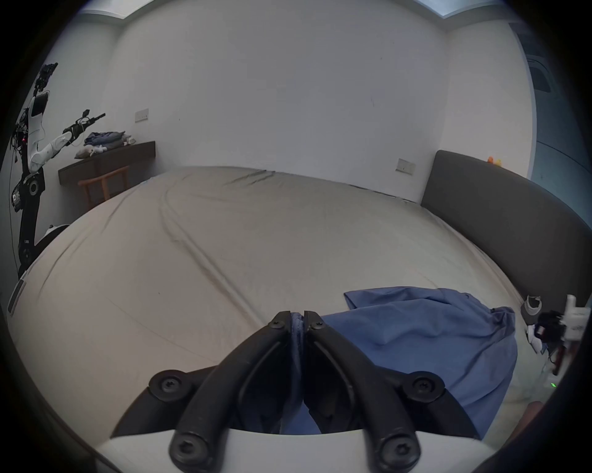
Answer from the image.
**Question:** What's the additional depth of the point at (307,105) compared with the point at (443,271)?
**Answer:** Roughly 50.1 centimetres

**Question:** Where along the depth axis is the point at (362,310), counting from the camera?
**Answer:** Roughly 25.1 centimetres

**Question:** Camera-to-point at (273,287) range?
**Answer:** Roughly 31.1 centimetres

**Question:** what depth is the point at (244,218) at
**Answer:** Roughly 51.8 centimetres

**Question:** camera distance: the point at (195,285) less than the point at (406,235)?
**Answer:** Yes

